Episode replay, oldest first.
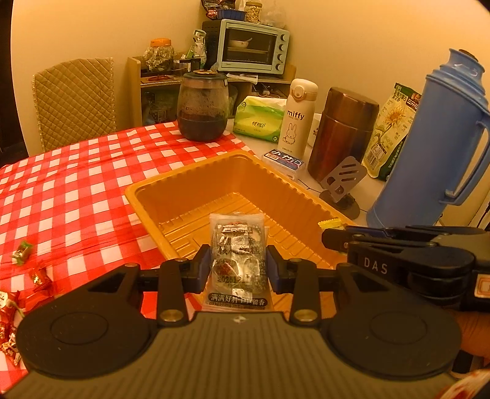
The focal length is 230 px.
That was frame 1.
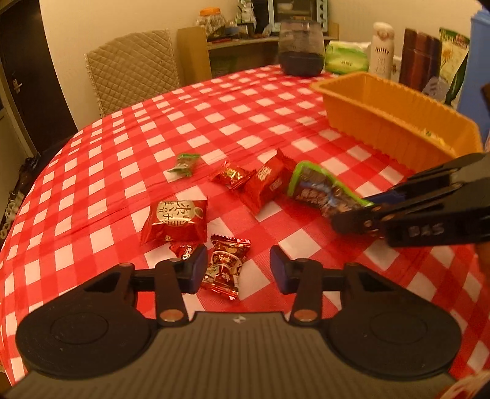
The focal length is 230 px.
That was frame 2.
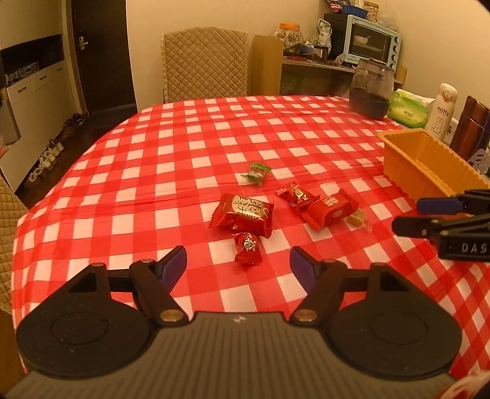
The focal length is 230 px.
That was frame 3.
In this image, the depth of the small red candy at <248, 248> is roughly 0.21 m.
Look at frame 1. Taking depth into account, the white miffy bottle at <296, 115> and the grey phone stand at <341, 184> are 0.19 m apart.
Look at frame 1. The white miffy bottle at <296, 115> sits 0.46 m from the camera.
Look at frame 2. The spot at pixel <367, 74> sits 0.37 m from the camera.
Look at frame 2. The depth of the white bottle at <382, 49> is 0.42 m.
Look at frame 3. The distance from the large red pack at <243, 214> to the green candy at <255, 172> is 0.09 m.
